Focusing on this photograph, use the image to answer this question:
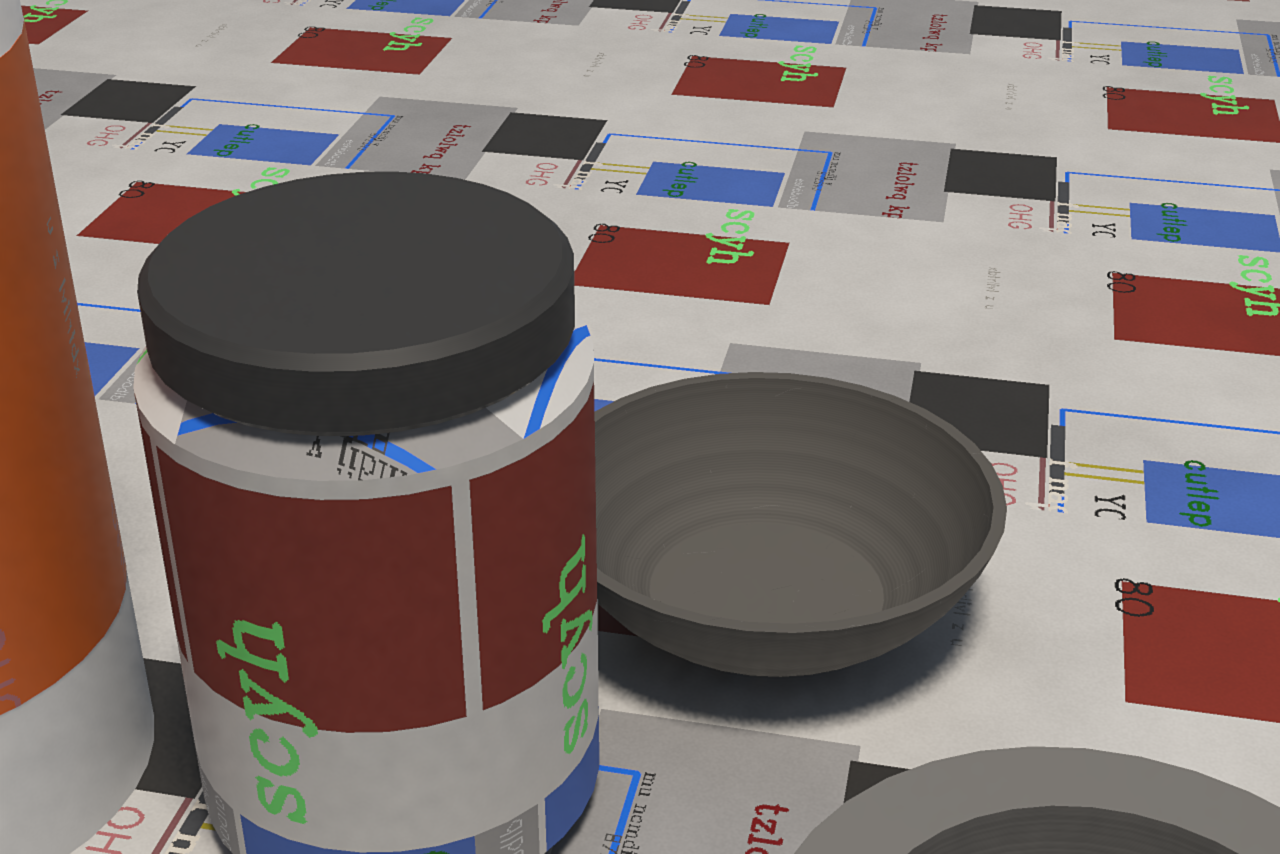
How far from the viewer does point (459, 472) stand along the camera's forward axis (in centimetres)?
28.3

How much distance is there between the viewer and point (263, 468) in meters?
0.28

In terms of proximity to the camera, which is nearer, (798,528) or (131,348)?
(798,528)

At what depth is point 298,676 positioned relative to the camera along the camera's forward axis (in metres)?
0.30

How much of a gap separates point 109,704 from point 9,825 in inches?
1.14

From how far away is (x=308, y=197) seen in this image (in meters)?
0.32

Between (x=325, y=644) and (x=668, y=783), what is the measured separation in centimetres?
9.8

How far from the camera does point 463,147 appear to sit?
0.65 meters

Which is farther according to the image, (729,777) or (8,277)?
(729,777)

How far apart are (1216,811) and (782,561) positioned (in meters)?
0.15

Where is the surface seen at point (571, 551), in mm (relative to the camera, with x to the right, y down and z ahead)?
(-12, 22, 313)

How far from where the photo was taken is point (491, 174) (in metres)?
0.63

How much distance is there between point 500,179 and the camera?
2.050 feet

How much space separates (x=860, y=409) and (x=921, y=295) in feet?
0.41

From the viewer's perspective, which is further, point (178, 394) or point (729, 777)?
point (729, 777)

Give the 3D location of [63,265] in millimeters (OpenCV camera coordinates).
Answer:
(-103, -29, 315)

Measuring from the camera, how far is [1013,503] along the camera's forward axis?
0.45 meters
